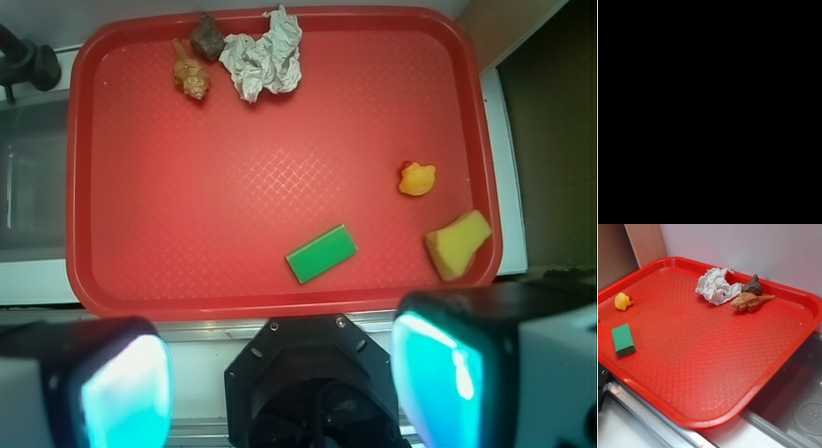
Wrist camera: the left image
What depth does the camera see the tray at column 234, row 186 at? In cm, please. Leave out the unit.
29.6
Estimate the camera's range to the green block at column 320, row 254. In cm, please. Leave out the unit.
28.3
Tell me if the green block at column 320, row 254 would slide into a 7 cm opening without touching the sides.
Yes
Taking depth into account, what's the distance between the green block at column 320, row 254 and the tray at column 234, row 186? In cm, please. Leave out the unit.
10.5
